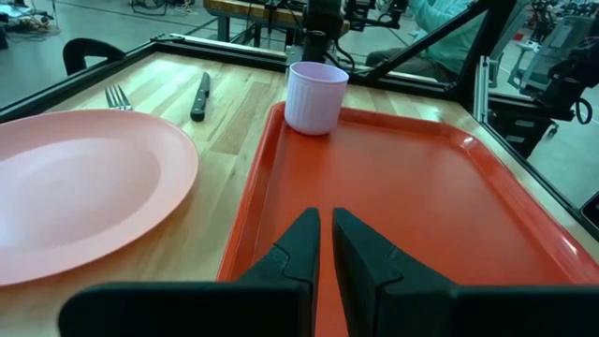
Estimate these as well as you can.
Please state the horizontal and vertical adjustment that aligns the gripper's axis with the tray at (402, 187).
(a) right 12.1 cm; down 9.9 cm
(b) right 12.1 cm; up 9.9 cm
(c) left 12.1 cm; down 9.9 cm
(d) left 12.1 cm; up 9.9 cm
a
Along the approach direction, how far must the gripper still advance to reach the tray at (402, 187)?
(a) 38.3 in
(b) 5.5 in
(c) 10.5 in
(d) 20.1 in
c
